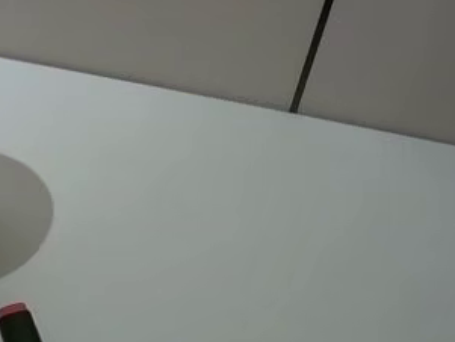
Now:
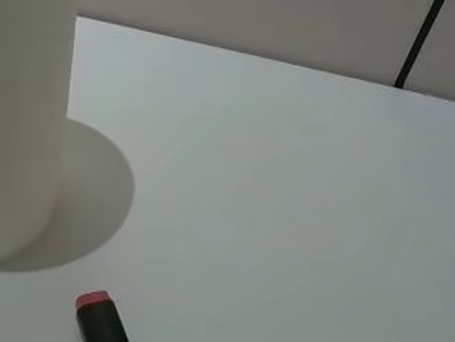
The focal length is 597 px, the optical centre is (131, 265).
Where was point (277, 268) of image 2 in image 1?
[179, 275]
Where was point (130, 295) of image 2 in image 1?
[51, 308]
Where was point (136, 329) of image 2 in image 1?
[54, 335]
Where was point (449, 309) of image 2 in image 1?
[328, 303]
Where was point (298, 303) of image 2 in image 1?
[197, 305]
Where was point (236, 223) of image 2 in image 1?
[144, 237]
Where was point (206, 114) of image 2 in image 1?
[118, 141]
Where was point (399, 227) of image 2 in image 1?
[287, 234]
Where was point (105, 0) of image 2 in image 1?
[26, 40]
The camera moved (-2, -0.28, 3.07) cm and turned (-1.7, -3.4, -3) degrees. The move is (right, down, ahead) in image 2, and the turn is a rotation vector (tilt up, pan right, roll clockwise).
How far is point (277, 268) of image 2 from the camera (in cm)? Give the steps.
In image 1: (179, 275)
Lens distortion: small
Corrected for the turn = (179, 275) rotated by (1.7, 3.4, 3) degrees = (215, 261)
Disparity in x = 215 - 277 = -62 px
Pixels from centre = 215 - 131 = 84 px
Depth = (focal length * move right - pixels from centre * move ahead) / disparity = (597 * (-2) - 84 * 3.07) / (-62) = (-1194 - 257.88) / (-62) = -1451.88 / (-62) = 23.4 cm
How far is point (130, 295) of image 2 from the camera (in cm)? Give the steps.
In image 1: (51, 308)
Lens distortion: small
Corrected for the turn = (51, 308) rotated by (1.7, 3.4, 3) degrees = (85, 287)
Disparity in x = 85 - 130 = -45 px
Pixels from centre = 85 - 131 = -46 px
Depth = (focal length * move right - pixels from centre * move ahead) / disparity = (597 * (-2) - (-46) * 3.07) / (-45) = (-1194 - (-141.22)) / (-45) = -1052.78 / (-45) = 23.4 cm
